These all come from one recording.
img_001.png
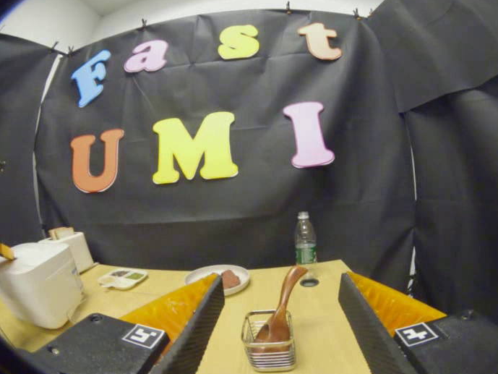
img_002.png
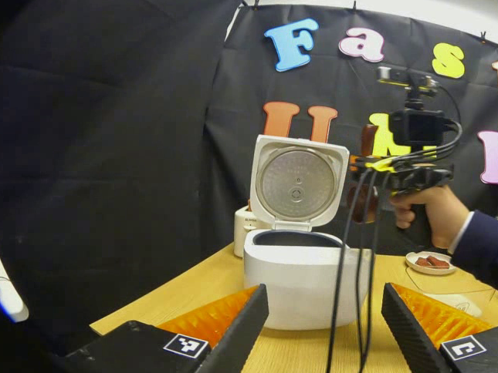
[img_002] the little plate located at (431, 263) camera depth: 621mm.
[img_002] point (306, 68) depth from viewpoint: 966mm.
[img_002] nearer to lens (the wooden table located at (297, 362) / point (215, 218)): The wooden table located at (297, 362).
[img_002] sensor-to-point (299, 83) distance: 980mm.
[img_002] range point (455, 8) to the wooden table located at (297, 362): 1833mm.
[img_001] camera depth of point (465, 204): 512mm.
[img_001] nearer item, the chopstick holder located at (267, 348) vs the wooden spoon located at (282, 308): The chopstick holder.
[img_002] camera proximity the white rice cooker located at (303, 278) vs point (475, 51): The white rice cooker located at (303, 278).
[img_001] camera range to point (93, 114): 874mm.
